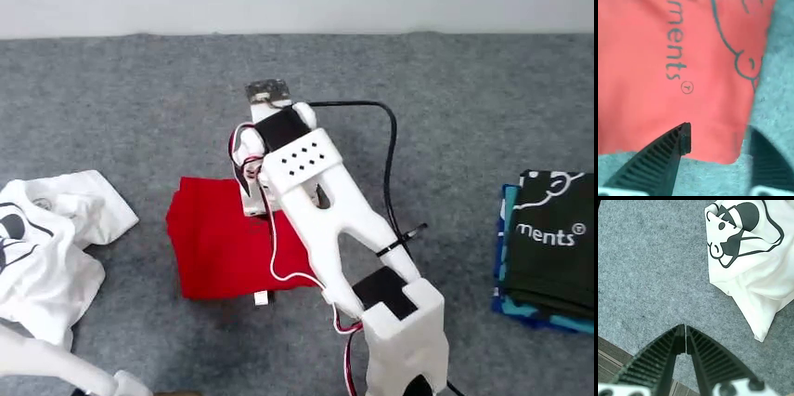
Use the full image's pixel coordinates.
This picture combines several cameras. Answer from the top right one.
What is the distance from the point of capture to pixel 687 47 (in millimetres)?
177

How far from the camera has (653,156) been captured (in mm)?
99

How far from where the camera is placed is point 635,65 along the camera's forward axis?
0.618ft

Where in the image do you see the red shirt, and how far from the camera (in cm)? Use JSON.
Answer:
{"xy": [656, 70], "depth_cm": 18.8}

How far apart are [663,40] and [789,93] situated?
0.128 meters

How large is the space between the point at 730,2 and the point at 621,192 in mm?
150

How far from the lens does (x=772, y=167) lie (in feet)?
0.295

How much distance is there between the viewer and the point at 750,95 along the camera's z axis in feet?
0.626

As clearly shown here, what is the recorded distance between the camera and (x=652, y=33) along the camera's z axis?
176 mm

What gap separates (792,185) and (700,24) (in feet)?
0.451

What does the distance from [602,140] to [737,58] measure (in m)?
0.170

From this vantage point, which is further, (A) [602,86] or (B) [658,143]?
(A) [602,86]

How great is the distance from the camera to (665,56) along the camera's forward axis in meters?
0.182

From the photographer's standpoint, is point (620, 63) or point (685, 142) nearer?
point (685, 142)

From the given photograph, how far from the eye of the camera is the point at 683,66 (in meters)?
0.184

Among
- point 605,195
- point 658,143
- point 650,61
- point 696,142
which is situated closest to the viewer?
point 605,195

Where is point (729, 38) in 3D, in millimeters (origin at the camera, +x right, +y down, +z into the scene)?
(29, -51, 170)

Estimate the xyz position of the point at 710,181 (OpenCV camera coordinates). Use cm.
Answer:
(1.8, 10.1, 24.3)
